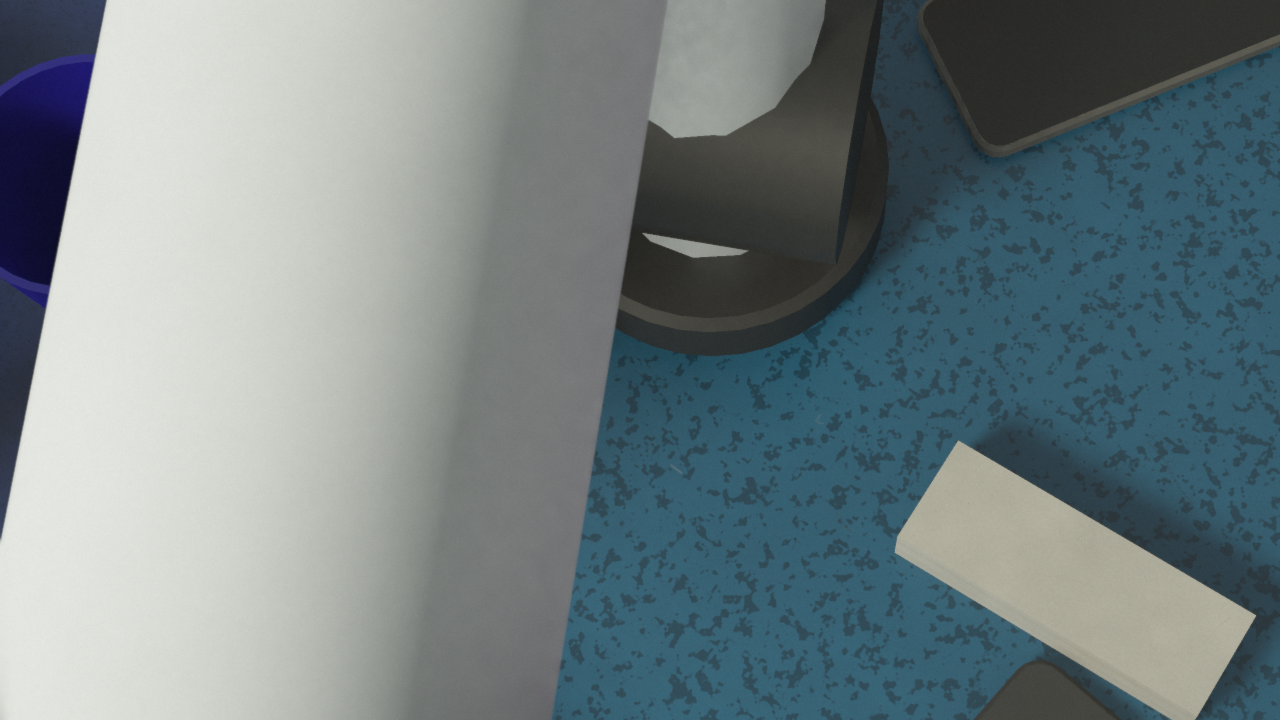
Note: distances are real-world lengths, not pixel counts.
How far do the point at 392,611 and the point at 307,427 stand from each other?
25mm

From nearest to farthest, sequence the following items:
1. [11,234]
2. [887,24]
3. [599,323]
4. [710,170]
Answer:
[599,323]
[710,170]
[11,234]
[887,24]

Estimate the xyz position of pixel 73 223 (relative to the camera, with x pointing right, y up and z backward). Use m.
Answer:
(-0.075, 0.018, -0.325)

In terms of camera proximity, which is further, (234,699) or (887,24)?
(887,24)

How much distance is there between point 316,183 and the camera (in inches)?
12.02

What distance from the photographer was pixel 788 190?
0.818 metres

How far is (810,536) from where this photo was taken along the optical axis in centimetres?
90.1

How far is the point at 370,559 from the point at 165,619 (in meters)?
0.026

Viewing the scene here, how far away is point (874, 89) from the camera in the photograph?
958 millimetres

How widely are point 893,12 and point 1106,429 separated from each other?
0.189 m

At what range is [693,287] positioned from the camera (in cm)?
89.8

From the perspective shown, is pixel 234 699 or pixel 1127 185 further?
pixel 1127 185

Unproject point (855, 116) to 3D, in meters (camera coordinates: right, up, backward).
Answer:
(0.071, 0.081, -0.812)

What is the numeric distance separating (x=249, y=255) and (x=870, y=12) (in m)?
0.539

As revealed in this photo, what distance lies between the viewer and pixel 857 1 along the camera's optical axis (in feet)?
2.699

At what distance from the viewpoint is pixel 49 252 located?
3.012 feet

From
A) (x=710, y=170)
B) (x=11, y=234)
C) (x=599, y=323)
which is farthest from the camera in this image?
(x=11, y=234)

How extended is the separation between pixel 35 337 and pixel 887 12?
14.01 inches

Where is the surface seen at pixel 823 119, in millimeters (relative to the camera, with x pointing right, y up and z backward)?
(61, 79, -808)

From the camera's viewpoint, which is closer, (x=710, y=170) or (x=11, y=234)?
(x=710, y=170)

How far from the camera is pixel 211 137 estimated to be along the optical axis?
30.9cm

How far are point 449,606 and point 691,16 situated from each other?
1.544 ft

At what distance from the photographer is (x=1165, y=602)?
2.830ft
